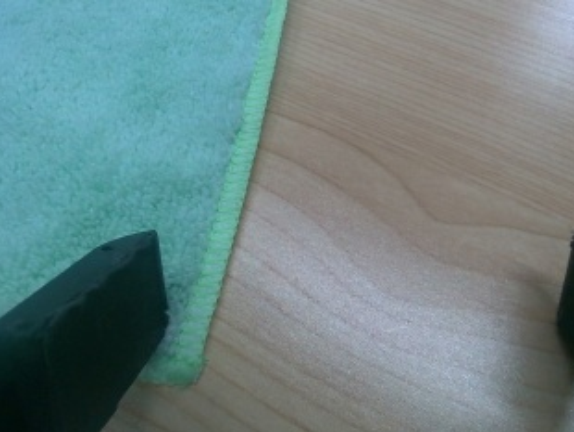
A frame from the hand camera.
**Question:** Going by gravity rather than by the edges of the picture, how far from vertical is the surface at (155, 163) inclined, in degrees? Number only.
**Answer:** 90

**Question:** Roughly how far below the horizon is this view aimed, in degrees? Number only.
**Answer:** 63

